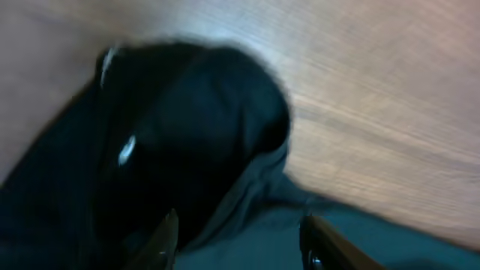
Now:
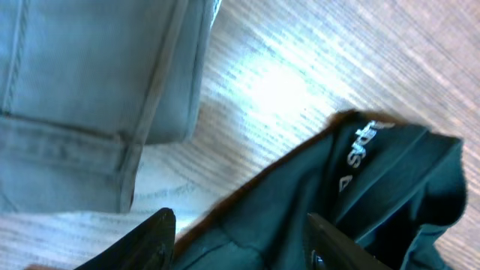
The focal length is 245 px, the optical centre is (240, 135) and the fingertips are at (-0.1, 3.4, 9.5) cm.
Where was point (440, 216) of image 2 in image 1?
[271, 140]
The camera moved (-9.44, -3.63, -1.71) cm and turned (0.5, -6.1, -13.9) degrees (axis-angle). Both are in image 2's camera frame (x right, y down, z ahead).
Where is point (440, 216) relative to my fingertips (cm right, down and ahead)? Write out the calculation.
In image 1: (271, 140)
Lens distortion: small
Without the rotation = (271, 140) rotated by (-0.5, 6.1, 13.9) degrees = (295, 153)
Parallax in x = 295 − 440 = -145 px
Pixels from centre = 295 − 240 = 55 px
Depth = (focal length × move right − pixels from centre × move ahead) ÷ parallax = (245 × (-9.44) − 55 × (-1.71)) ÷ (-145) = (-2312.8 − (-94.05)) ÷ (-145) = -2218.75 ÷ (-145) = 15.3 cm
Right of the camera ≈ 12.7 cm
Down from the camera ≈ 5.1 cm
From the fingertips = (right, down, depth) − fingertips = (12.7, 5.1, 15.3) − (-0.1, 3.4, 9.5) = (12.8, 1.7, 5.8) cm
Would closing now pinch that exact spot? no
